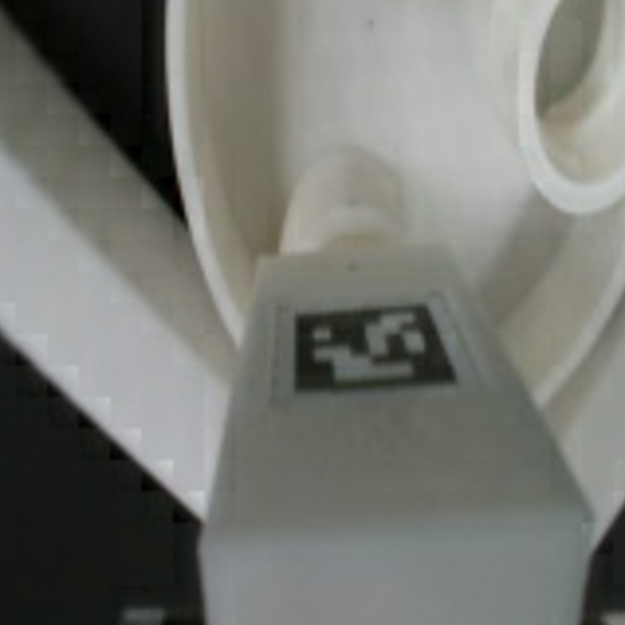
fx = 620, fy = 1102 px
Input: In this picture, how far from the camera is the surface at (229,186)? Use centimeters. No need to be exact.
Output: around 14 cm
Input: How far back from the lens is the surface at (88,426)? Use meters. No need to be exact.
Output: around 0.17 m
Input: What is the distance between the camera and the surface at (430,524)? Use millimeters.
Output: around 66 mm
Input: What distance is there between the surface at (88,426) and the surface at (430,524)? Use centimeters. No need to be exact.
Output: around 13 cm
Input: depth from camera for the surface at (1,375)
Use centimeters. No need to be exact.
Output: around 17 cm
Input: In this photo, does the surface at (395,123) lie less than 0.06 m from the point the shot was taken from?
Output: no
